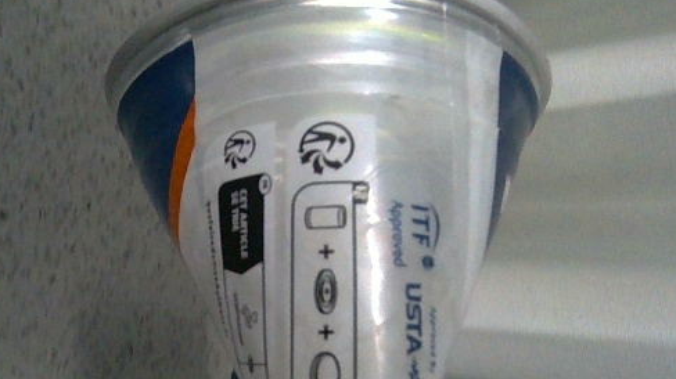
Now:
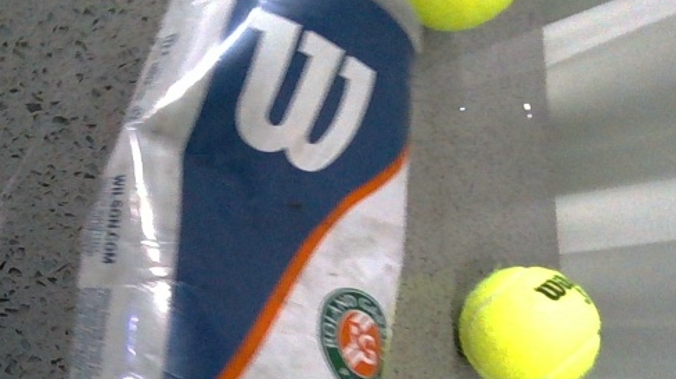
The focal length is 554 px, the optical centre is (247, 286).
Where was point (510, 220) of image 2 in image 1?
hidden
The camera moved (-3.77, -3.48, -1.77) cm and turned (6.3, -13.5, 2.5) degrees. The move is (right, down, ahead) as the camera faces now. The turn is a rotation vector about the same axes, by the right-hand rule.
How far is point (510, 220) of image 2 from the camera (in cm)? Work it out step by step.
Match in image 1: hidden, so can't triangulate
Estimated depth ~ 37.5 cm
